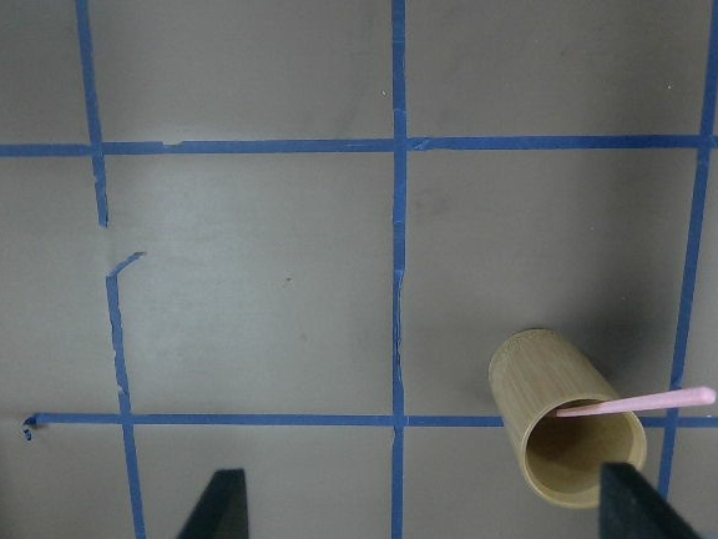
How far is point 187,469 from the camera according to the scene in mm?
536

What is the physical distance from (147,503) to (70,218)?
0.270 meters

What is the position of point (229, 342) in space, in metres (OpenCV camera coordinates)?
(-0.111, 0.063, 0.504)

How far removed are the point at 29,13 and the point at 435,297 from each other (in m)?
0.389

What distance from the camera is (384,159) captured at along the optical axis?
460 millimetres

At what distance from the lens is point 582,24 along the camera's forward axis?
428 millimetres

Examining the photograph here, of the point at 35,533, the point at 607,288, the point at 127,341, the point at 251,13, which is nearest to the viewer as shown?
the point at 251,13

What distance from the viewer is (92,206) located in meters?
0.485

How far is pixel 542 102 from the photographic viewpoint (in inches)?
17.41

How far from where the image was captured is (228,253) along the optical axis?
0.487 metres

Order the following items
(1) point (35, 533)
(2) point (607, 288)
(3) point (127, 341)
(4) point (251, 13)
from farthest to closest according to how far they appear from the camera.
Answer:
1. (1) point (35, 533)
2. (3) point (127, 341)
3. (2) point (607, 288)
4. (4) point (251, 13)

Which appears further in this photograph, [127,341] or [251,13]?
[127,341]

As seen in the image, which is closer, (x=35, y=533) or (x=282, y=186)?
(x=282, y=186)

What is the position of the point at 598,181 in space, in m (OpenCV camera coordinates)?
(0.190, -0.069, 0.453)

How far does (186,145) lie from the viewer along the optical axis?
0.468m

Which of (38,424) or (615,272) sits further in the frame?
(38,424)

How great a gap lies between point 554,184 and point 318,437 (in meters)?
0.297

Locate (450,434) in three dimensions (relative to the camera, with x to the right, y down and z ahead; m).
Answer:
(0.081, 0.146, 0.511)

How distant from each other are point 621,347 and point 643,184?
13.7 cm

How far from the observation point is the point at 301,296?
1.609ft

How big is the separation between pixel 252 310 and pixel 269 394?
79 millimetres

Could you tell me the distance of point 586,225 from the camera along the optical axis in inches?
18.16

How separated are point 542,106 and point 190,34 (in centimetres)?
27.7
